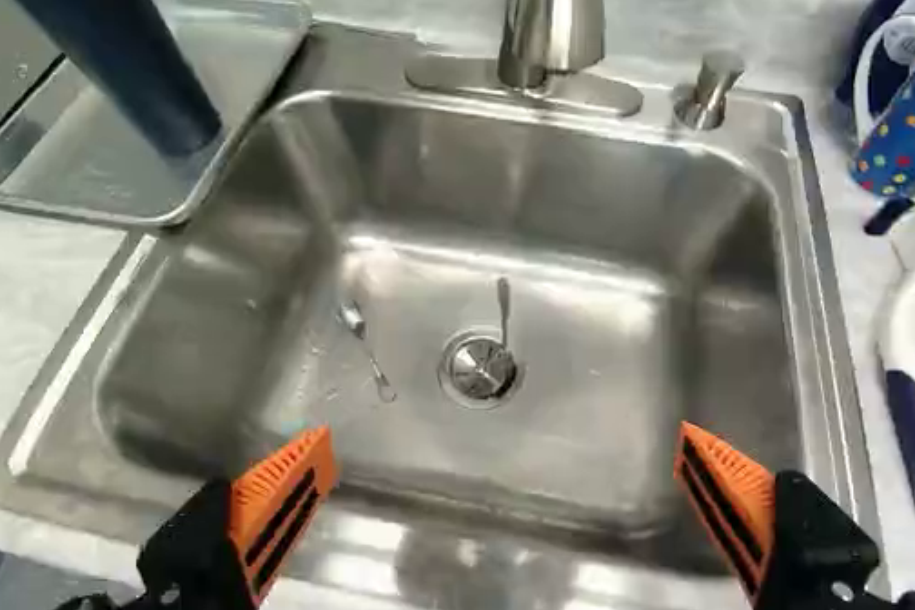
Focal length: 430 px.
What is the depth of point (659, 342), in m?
0.57
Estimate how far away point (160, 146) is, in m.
0.41
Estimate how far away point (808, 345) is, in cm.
36.0
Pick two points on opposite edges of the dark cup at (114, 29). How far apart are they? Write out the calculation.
Real size ~ 7.7 cm
Opposite edges: (74, 64), (149, 0)
Size in the image = sqrt((149 - 74)**2 + (64 - 0)**2) = 99 px
